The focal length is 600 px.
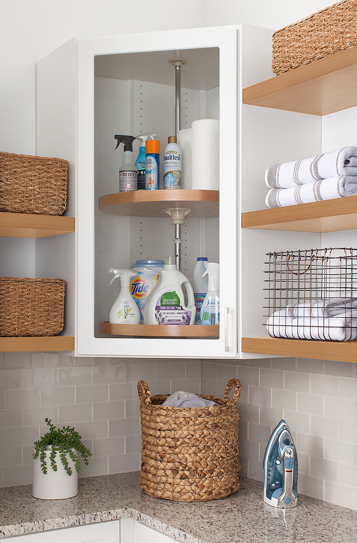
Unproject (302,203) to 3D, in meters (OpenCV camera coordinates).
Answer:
(0.31, -0.17, 1.50)

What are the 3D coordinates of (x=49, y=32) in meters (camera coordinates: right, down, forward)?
(-0.45, -0.83, 2.09)

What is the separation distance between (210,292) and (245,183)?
33 cm

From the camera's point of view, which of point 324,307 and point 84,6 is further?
point 84,6

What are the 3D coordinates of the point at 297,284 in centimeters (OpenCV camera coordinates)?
(35, 4, 176)

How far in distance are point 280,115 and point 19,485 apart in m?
1.45

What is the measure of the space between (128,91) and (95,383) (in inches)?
39.3

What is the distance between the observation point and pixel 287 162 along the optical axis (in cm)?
172

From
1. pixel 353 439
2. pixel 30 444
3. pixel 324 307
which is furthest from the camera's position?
pixel 30 444

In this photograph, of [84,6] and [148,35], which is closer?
[148,35]

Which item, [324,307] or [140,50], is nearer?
[324,307]

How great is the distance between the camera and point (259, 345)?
160 cm

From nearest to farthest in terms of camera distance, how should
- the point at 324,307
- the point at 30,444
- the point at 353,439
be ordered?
the point at 324,307
the point at 353,439
the point at 30,444

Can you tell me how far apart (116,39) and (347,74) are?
28.2 inches

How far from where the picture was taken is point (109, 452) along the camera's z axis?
6.99 ft

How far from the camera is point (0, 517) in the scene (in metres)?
1.65

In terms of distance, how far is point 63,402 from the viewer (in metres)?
2.06

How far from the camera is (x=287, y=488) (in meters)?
1.70

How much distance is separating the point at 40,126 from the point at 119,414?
1.05m

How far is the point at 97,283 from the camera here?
5.90 ft

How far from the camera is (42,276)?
2.00 m

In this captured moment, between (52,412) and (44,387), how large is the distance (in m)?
0.09

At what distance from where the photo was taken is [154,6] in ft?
7.47
